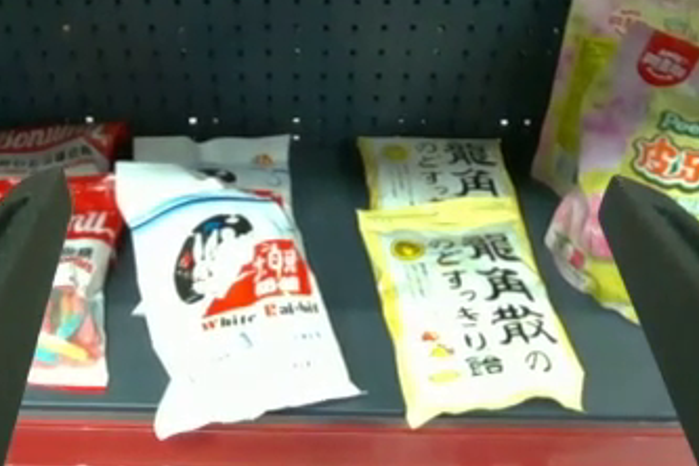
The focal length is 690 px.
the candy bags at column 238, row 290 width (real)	11.5 cm.
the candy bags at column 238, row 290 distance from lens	45.7 cm.
